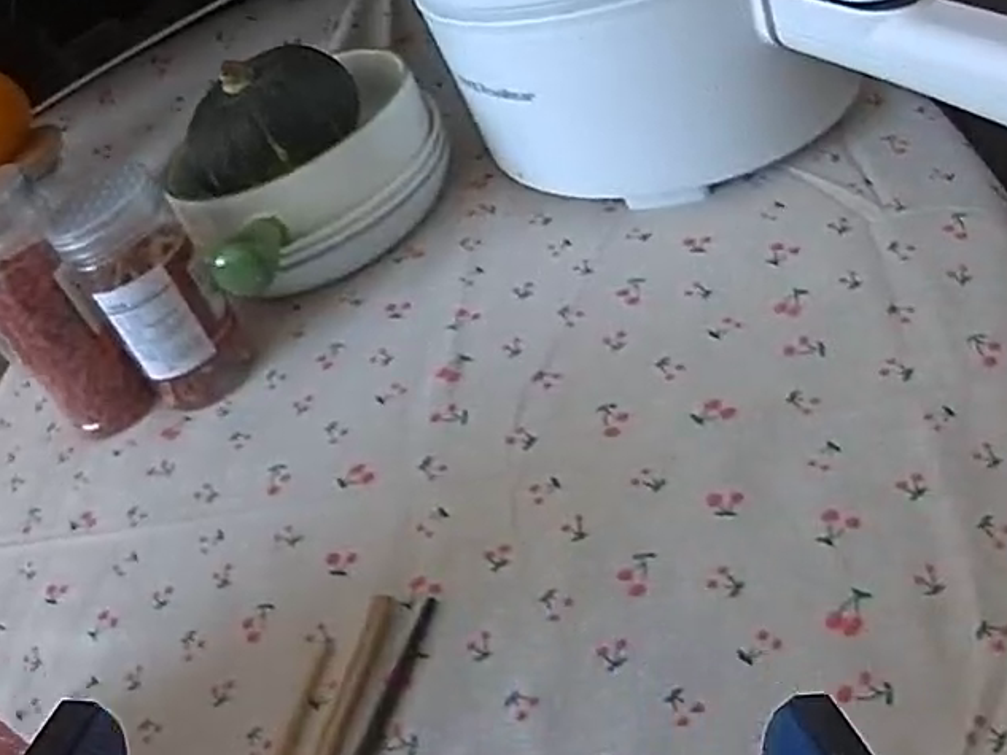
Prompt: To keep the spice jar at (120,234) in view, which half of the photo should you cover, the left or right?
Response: Right.

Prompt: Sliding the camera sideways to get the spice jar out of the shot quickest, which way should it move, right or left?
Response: Right.

